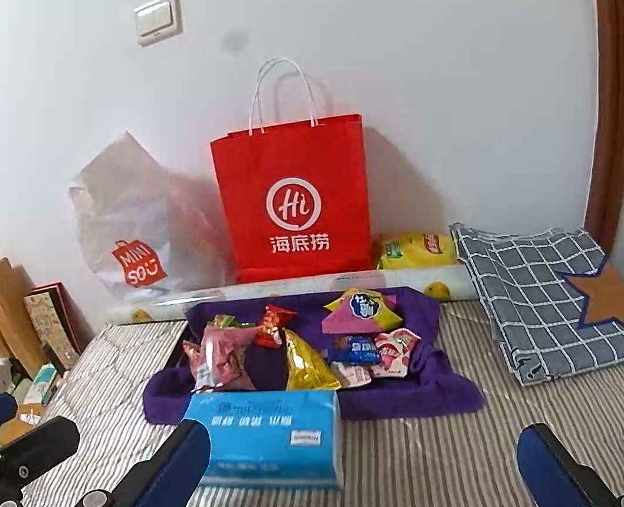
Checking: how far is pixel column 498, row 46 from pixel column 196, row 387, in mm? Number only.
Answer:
678
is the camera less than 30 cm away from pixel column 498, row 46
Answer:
No
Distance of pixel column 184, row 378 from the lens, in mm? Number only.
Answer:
432
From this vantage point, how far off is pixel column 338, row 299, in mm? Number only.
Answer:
482
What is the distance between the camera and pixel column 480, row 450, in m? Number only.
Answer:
0.287
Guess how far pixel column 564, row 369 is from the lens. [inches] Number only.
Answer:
13.1
